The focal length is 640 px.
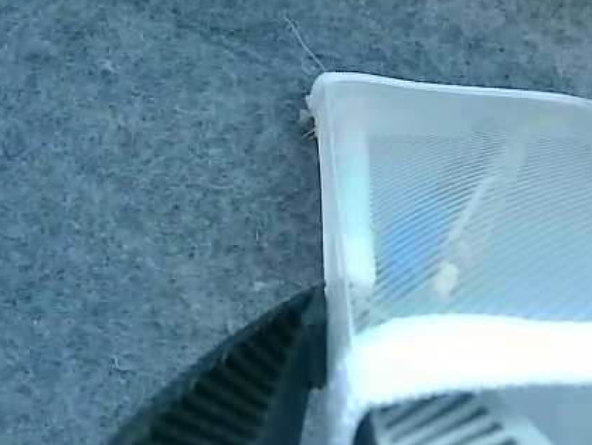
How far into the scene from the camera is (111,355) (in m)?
0.301

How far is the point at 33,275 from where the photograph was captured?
0.997 feet

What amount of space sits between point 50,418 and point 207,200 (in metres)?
0.121

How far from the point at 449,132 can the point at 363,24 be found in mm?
71

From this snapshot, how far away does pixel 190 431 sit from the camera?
94 millimetres

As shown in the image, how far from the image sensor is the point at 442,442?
8.8 centimetres

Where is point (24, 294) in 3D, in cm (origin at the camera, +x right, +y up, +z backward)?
(-12.3, -3.2, -30.4)

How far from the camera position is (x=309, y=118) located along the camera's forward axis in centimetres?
29.1

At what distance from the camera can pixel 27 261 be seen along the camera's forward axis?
30.4 cm

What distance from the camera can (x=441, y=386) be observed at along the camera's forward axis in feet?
0.315

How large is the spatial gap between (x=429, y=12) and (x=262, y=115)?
0.294 feet

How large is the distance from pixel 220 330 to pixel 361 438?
0.666 feet

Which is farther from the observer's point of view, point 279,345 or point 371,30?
point 371,30

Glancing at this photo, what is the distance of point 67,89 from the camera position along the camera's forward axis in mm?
300

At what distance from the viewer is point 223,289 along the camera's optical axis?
29.6cm

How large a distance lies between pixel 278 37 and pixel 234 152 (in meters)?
0.055

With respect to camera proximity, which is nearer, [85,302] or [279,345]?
[279,345]

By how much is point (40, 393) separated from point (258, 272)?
11.2 cm

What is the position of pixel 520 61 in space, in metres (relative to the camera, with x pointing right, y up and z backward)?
(0.102, 0.073, -0.285)

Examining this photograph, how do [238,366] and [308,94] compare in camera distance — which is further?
[308,94]

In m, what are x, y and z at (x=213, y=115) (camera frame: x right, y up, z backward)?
(-0.038, 0.049, -0.296)
